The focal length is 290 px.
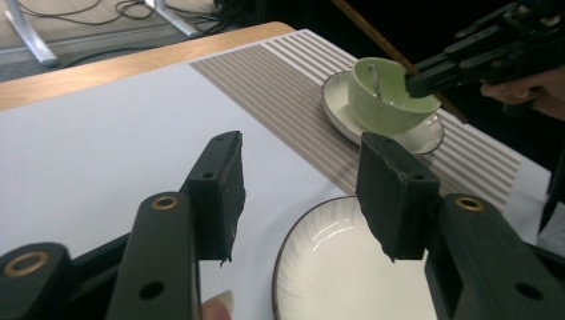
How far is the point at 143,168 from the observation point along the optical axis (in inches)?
11.35

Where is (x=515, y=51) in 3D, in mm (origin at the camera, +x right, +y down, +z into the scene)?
(190, -88, 233)

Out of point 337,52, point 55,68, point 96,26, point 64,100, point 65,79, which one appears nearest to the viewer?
point 64,100

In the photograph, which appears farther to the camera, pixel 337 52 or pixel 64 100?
pixel 337 52

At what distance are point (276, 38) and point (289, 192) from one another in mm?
364

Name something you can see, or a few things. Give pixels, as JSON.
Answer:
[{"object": "green bowl", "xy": [388, 94]}]

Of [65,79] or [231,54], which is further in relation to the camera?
[231,54]

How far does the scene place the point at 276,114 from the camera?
1.293 ft

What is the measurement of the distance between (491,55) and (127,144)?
355 mm

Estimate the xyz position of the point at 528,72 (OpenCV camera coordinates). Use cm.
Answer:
(21.1, -7.4, 24.4)

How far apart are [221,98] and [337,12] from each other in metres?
1.249

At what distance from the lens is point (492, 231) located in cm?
6.2

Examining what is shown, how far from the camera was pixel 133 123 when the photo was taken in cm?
32.6

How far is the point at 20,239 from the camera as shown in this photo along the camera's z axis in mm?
220

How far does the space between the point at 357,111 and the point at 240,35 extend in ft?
1.049

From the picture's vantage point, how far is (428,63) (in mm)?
274

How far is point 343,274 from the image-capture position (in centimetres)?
24.7

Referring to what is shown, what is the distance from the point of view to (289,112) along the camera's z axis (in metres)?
0.402
